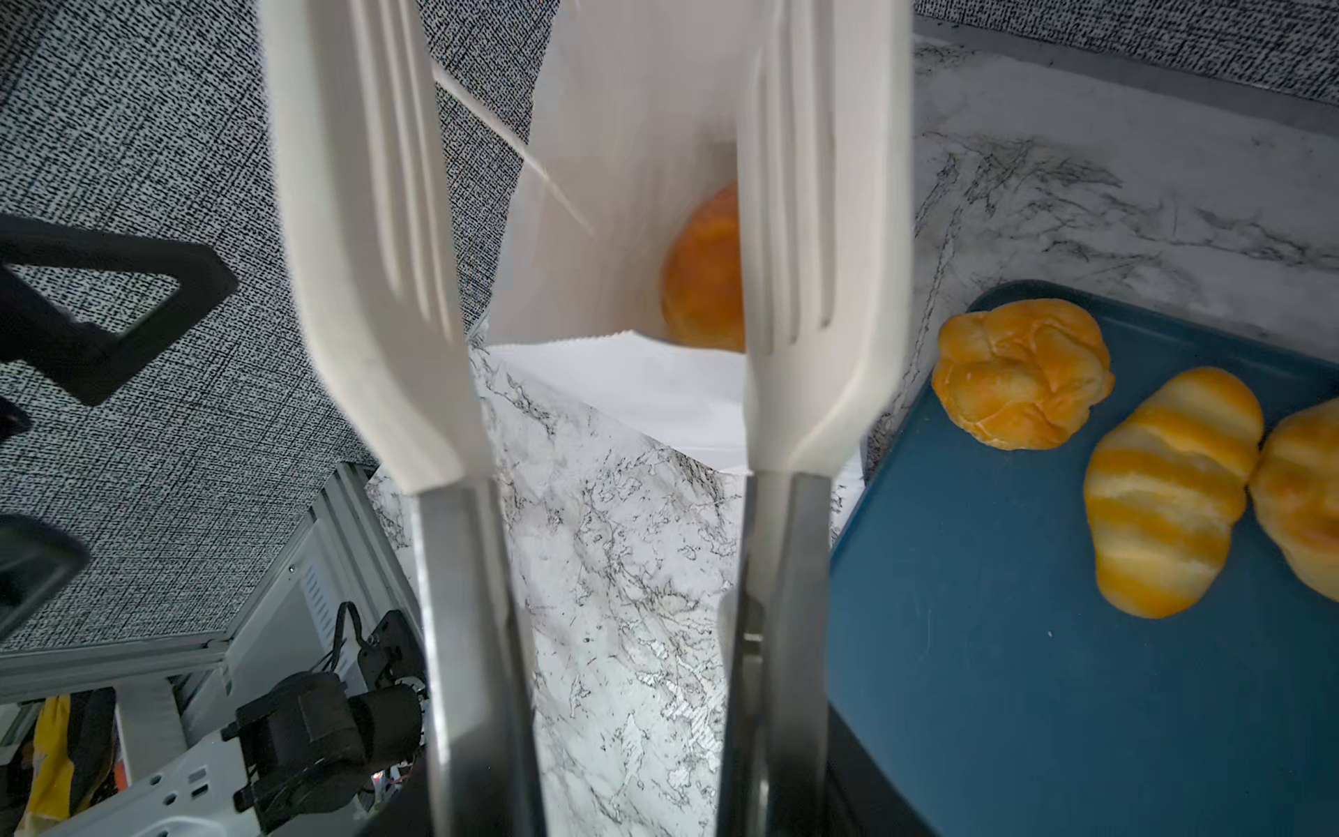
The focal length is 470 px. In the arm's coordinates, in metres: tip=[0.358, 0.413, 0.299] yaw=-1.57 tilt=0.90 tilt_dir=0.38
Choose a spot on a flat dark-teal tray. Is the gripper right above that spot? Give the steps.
Flat dark-teal tray: at (1050, 689)
Where the gripper would land: (811, 605)
Gap right in the image ≈ 0.126 m
Gap up in the image ≈ -0.040 m
Image right, in the arm's axes = (cos(yaw), sin(yaw)) = (cos(-1.57), sin(-1.57)) = (0.001, -1.000)
Image up, in the arm's axes = (-sin(yaw), cos(yaw)) = (1.000, 0.001)
Move = gap right × image right + gap up × image up = 0.126 × (0.001, -1.000) + (-0.040) × (1.000, 0.001) = (-0.040, -0.126) m
New position = tip + move = (0.358, 0.413) + (-0.040, -0.126) = (0.318, 0.287) m
Length of the move = √((-0.040)² + (-0.126)²) = 0.132 m
Lined up (within 0.02 m)? 0.132 ≥ 0.02, so no
